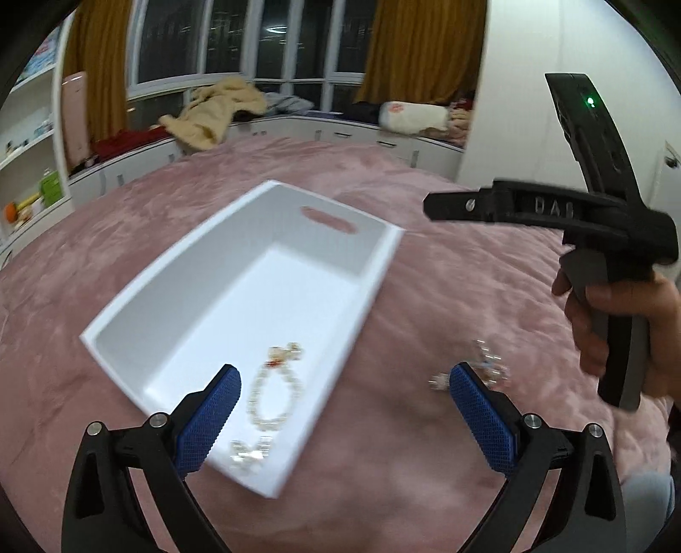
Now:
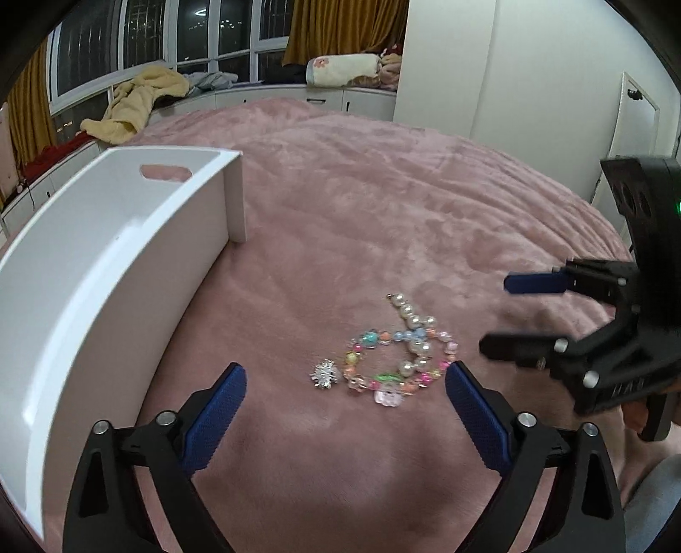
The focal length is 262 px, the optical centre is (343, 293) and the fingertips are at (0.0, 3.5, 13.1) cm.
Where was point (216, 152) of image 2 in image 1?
[383, 225]
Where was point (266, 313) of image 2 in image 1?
[405, 340]
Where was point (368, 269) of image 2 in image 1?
[461, 321]
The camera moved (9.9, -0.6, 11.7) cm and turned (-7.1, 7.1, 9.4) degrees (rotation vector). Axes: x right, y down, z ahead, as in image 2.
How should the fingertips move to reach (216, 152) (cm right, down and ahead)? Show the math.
Match in image 1: (383, 225)
Lens distortion: too large to triangulate
Depth by eye ≈ 17.2 cm
Right of the camera ≈ -10.3 cm
Down from the camera ≈ -11.4 cm
From the fingertips = (right, down, depth) - fingertips = (-10.3, -11.4, 17.2) - (0.0, 3.5, 13.1) = (-10.3, -14.9, 4.1) cm
Between the fingers? no
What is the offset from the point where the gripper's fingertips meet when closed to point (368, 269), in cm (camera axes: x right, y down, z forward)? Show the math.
Match in image 1: (461, 321)
Lens distortion: too large to triangulate
Depth by eye ≈ 23.5 cm
Right of the camera = (x - centre x) × depth / focal length = (368 - 343) × 23.5 / 262 = 2.2 cm
Down from the camera = (y - centre y) × depth / focal length = (269 - 293) × 23.5 / 262 = -2.2 cm
From the fingertips = (right, down, depth) - fingertips = (2.2, -2.2, 23.5) - (0.0, 3.5, 13.1) = (2.2, -5.7, 10.4) cm
Between the fingers? no
